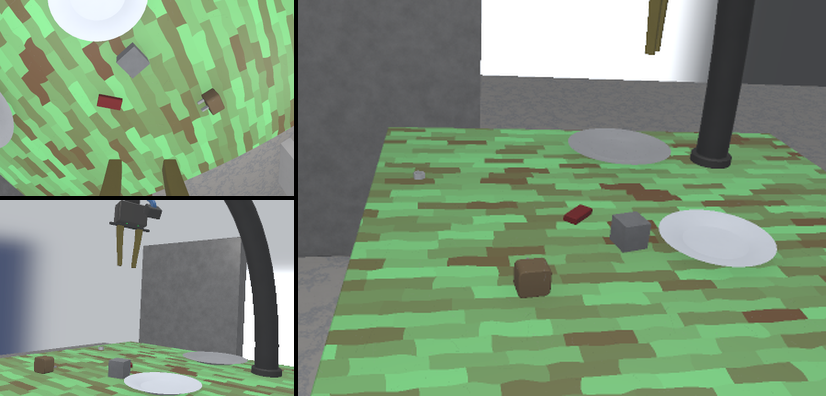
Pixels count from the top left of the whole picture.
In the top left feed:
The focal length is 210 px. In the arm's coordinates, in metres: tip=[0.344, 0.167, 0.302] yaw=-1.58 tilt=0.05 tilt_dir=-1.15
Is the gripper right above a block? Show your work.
Block: pixel (132, 60)
Spot straight below the gripper: (128, 66)
Error right in the picture ≈ 0.007 m
Error up in the picture ≈ 0.012 m
Picture right, in the arm's axes = (cos(yaw), sin(yaw)) = (cos(-1.58), sin(-1.58)) = (-0.009, -1.000)
Picture up, in the arm's axes = (-sin(yaw), cos(yaw)) = (1.000, -0.009)
Move = error right · picture right + error up · picture up = 0.007 · (-0.009, -1.000) + 0.012 · (1.000, -0.009) = (0.012, -0.007) m
New position = tip + move = (0.344, 0.167) + (0.012, -0.007) = (0.356, 0.160) m
Distance to move = √(0.012² + (-0.007)²) = 0.014 m
Lined up (within 0.02 m)? 0.014 < 0.02, so yes
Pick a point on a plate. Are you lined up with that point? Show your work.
Plate: pixel (97, 12)
Spot straight below the gripper: (128, 66)
Error right in the picture ≈ -0.057 m
Error up in the picture ≈ 0.100 m
Picture right, in the arm's axes = (cos(yaw), sin(yaw)) = (cos(-1.58), sin(-1.58)) = (-0.009, -1.000)
Picture up, in the arm's axes = (-sin(yaw), cos(yaw)) = (1.000, -0.009)
Move = error right · picture right + error up · picture up = -0.057 · (-0.009, -1.000) + 0.100 · (1.000, -0.009) = (0.101, 0.056) m
New position = tip + move = (0.344, 0.167) + (0.101, 0.056) = (0.445, 0.223) m
Distance to move = √(0.101² + 0.056²) = 0.115 m
Lined up (within 0.02 m)? 0.115 ≥ 0.02, so no
